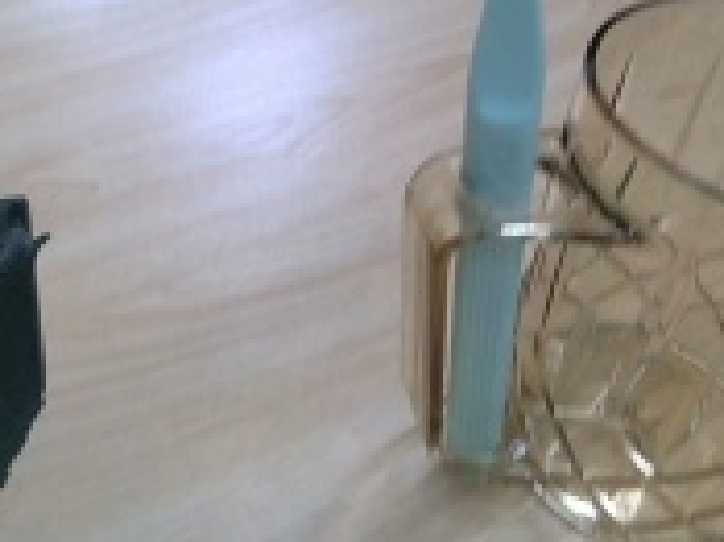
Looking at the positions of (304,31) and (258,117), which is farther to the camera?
(304,31)

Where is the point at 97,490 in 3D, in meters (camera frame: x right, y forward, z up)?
(-0.059, 0.202, -0.049)

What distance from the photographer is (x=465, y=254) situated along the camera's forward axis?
15.8cm

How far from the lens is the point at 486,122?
146mm

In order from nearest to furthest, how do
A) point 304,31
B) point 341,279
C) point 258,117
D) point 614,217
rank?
point 614,217 → point 341,279 → point 258,117 → point 304,31

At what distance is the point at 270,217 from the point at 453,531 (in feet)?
0.359

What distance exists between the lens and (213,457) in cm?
21.2

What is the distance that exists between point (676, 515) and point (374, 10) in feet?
0.794

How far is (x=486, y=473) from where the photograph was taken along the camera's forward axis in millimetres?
215

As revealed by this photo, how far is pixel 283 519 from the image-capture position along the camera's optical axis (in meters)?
0.204

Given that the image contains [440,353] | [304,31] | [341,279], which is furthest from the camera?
[304,31]

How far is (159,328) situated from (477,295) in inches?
4.08

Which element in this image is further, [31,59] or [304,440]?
[31,59]

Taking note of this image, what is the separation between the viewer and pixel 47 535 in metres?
0.194

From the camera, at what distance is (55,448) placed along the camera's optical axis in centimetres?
20.8

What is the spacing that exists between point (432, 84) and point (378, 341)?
0.420 ft

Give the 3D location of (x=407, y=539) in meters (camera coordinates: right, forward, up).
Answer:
(0.010, 0.204, -0.059)

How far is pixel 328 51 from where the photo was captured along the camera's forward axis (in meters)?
0.343

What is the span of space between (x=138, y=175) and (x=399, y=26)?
13.9cm

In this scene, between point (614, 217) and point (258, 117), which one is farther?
point (258, 117)

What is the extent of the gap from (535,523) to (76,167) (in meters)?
0.171

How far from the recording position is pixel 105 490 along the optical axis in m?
0.203

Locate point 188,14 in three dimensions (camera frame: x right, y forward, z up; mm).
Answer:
(-70, 352, 104)
